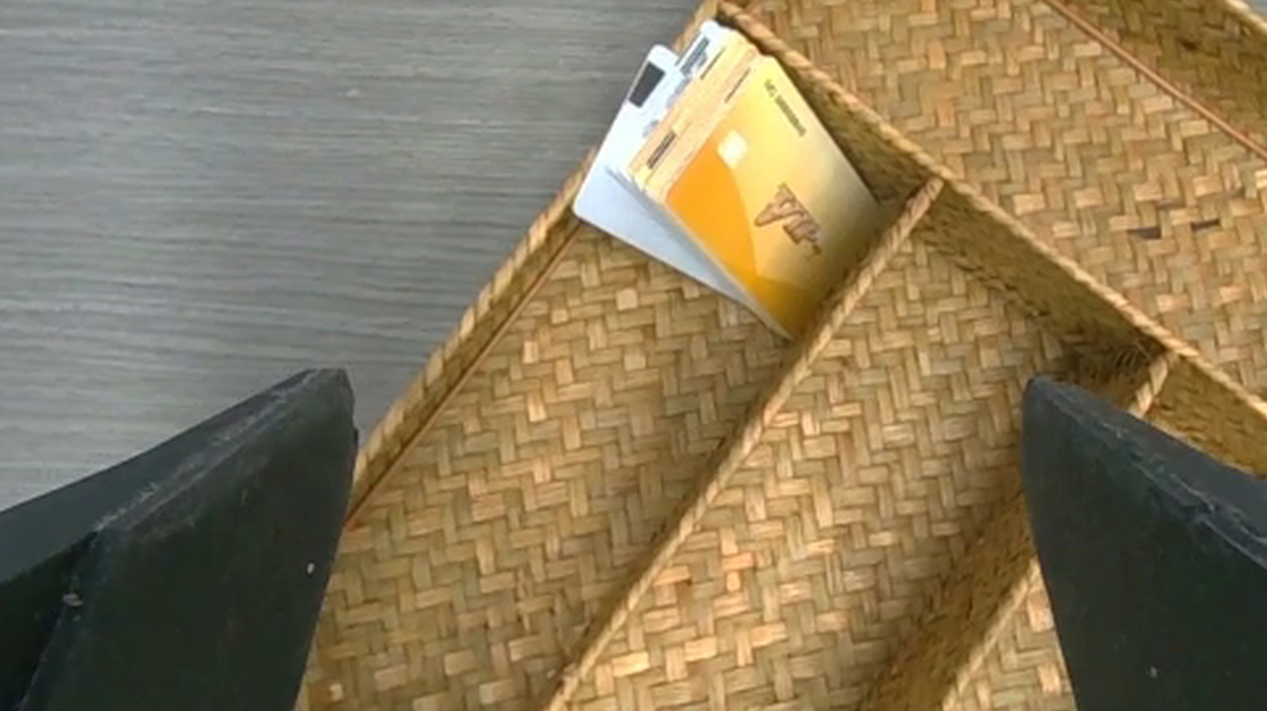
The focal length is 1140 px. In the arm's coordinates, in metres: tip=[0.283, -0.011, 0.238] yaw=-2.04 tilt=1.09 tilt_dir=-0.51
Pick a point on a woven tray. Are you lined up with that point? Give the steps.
Woven tray: at (683, 667)
Going straight down, the gripper lands at: (636, 463)
Error right in the picture ≈ 0.016 m
Error up in the picture ≈ -0.063 m
Picture right, in the arm's axes = (cos(yaw), sin(yaw)) = (cos(-2.04), sin(-2.04)) = (-0.452, -0.892)
Picture up, in the arm's axes = (-sin(yaw), cos(yaw)) = (0.892, -0.452)
Move = error right × picture right + error up × picture up = 0.016 × (-0.452, -0.892) + (-0.063) × (0.892, -0.452) = (-0.063, 0.014) m
Goal = tip + move = (0.283, -0.011) + (-0.063, 0.014) = (0.220, 0.003) m
Length of the move = √((-0.063)² + 0.014²) = 0.065 m
Lined up (within 0.02 m)? 0.065 ≥ 0.02, so no
